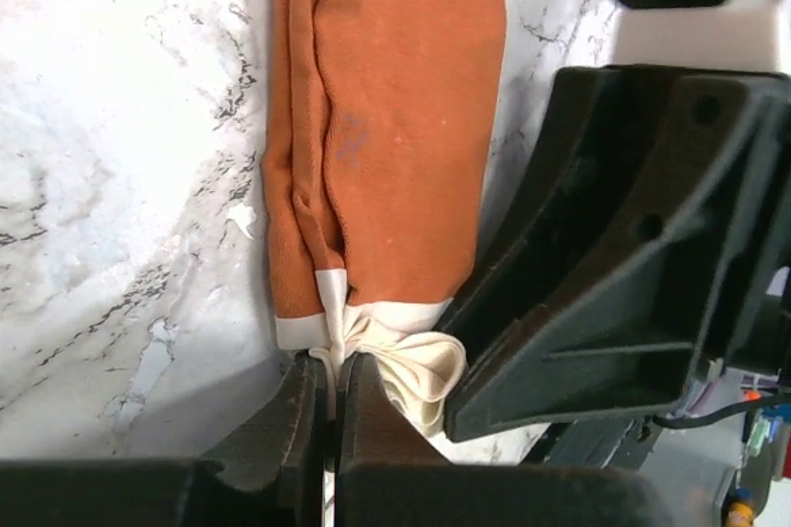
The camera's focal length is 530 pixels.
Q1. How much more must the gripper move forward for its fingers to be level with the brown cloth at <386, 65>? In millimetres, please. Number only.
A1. 58

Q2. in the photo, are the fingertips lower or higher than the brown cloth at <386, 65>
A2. lower

